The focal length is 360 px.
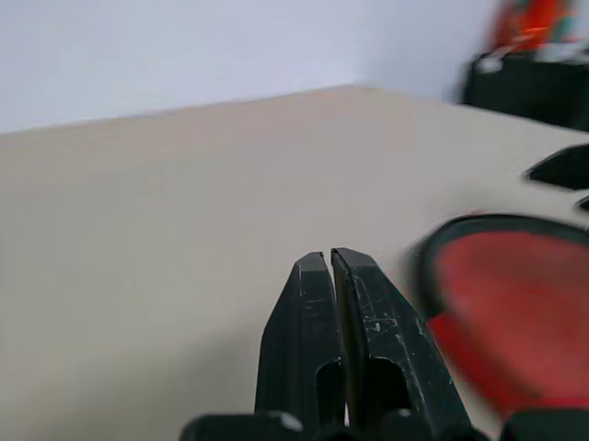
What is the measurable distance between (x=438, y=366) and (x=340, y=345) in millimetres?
16

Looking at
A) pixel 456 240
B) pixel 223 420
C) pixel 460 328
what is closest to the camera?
pixel 223 420

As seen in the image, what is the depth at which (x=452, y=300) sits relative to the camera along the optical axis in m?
0.194

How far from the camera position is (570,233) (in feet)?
0.822

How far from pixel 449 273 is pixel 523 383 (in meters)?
0.071

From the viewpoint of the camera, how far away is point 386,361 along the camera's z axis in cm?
6.1

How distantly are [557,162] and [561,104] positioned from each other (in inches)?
32.04

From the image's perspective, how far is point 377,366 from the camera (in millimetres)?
61

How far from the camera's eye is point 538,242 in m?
0.248

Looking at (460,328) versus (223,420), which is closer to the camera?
(223,420)

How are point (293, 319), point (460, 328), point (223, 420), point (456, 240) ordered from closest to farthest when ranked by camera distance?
point (223, 420) → point (293, 319) → point (460, 328) → point (456, 240)

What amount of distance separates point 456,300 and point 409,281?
2.9 cm

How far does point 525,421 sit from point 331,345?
0.029 metres

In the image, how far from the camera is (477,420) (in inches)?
5.63

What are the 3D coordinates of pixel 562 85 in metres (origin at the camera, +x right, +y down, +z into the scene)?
(0.643, -0.328, 0.859)

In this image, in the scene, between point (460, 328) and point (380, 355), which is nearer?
point (380, 355)

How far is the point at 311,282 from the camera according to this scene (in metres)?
0.077

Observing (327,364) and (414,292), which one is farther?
(414,292)

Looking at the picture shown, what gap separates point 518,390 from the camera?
152 millimetres

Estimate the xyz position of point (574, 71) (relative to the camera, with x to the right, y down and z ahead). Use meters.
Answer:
(0.651, -0.353, 0.834)

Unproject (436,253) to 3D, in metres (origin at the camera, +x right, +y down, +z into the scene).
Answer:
(0.090, 0.020, 0.229)

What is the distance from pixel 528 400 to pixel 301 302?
0.133 metres

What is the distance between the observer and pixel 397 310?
70mm
